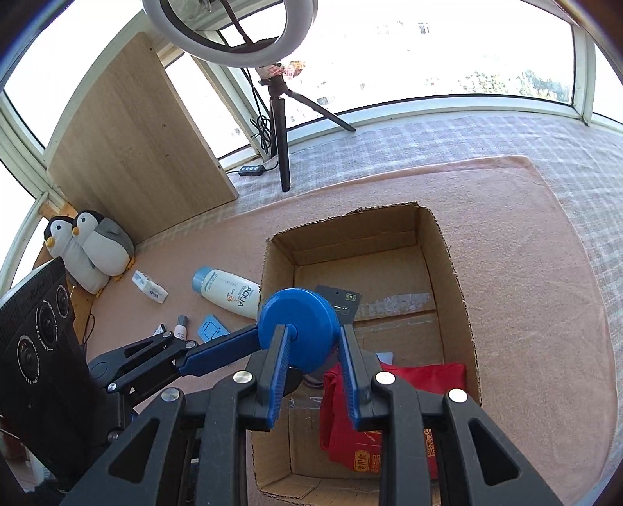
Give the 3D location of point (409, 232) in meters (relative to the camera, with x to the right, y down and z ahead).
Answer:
(0.105, -0.023, 0.244)

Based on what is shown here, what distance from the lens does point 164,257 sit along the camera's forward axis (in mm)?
454

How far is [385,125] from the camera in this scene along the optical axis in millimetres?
417

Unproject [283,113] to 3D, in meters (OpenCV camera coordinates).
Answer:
(-0.044, -0.223, 0.338)

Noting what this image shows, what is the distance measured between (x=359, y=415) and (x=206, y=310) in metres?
0.314

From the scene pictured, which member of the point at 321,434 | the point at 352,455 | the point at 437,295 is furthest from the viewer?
the point at 437,295

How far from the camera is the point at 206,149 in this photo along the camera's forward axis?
373 millimetres

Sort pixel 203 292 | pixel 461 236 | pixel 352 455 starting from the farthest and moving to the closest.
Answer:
pixel 203 292, pixel 461 236, pixel 352 455

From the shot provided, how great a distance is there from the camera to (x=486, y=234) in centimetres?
22.9

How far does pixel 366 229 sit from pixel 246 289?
15.7 centimetres

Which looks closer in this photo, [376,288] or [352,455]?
[352,455]

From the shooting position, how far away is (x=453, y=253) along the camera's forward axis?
0.236 metres

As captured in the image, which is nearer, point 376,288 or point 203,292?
point 376,288

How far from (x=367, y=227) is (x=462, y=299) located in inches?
4.84

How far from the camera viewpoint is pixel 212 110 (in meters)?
0.441

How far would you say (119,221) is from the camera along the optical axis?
1.650ft

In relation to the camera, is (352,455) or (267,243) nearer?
(352,455)

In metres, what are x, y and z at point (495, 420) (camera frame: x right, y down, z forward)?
(0.167, 0.147, 0.129)

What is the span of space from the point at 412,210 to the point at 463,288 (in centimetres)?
9.7

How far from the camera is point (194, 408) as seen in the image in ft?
0.198

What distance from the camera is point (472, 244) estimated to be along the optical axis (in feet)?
0.757

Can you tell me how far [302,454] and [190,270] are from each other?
340 mm

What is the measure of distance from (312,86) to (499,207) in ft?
1.356
